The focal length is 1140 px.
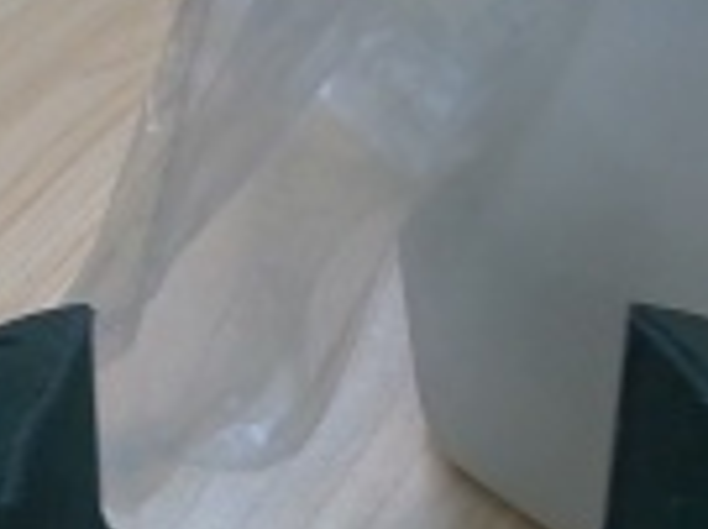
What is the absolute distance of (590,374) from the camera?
17.1 cm

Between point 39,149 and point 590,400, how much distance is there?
0.177 metres

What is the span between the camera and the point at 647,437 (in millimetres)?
107

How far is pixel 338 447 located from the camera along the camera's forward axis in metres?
0.230

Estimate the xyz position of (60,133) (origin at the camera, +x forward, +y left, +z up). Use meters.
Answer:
(0.301, 0.078, 0.034)

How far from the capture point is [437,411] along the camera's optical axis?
210 mm

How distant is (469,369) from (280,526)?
0.177 ft

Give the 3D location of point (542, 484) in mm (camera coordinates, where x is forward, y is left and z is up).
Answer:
(201, -33, -39)

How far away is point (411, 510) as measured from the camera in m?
0.220

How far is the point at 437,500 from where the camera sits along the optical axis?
221mm

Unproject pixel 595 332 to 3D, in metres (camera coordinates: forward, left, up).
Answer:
(0.165, -0.034, -0.010)

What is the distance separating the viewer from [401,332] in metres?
0.248

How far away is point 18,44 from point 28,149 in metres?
0.046

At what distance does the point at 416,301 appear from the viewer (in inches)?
7.62

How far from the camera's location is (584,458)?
186 mm
